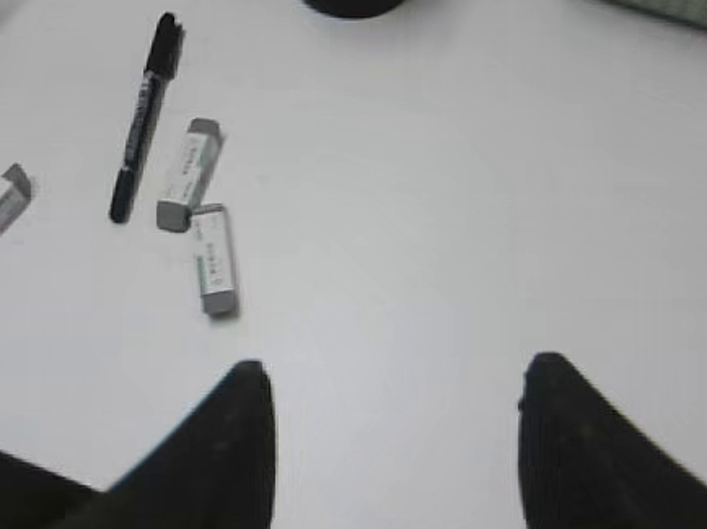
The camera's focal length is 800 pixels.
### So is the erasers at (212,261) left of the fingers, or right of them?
Left

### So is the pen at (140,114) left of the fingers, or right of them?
Left

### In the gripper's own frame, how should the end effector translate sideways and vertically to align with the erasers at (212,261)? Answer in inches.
3.2in left and 3.2in down

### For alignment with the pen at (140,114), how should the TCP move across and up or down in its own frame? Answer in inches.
5.0in left and 1.2in down

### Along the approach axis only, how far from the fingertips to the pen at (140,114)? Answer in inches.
12.2in

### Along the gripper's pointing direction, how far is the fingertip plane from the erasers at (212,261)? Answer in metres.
0.236m

